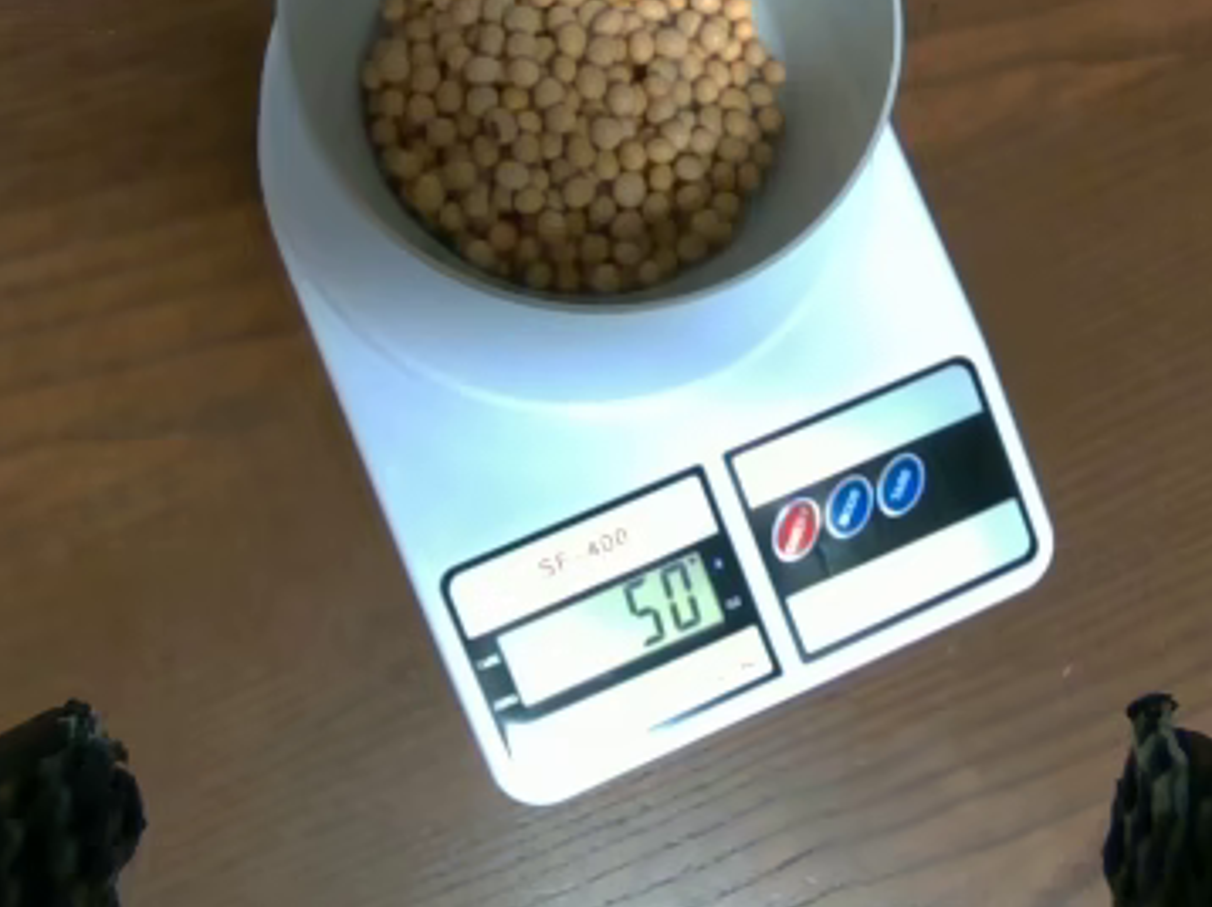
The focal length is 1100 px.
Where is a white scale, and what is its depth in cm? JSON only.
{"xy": [709, 482], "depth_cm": 26.5}
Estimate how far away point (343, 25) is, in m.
0.225
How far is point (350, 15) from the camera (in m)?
0.227
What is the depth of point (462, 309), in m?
0.233
